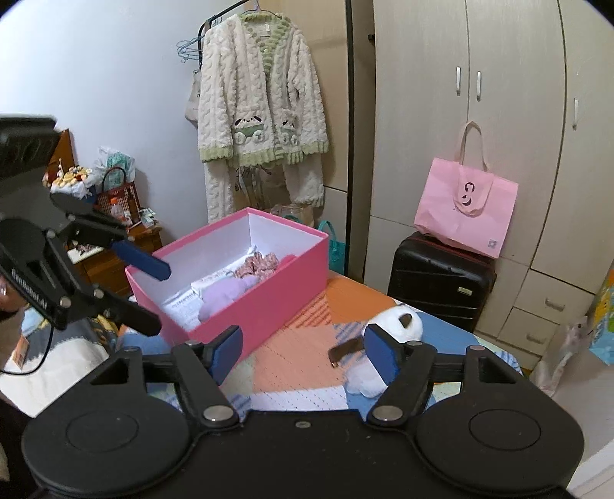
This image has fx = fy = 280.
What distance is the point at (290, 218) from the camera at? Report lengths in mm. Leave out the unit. 1263
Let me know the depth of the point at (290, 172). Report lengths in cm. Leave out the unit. 130.3
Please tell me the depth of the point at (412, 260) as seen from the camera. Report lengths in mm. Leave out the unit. 893
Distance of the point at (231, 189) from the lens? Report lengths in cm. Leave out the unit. 110.3
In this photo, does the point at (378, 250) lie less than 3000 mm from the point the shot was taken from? yes
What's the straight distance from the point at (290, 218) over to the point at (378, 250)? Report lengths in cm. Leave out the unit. 41.1
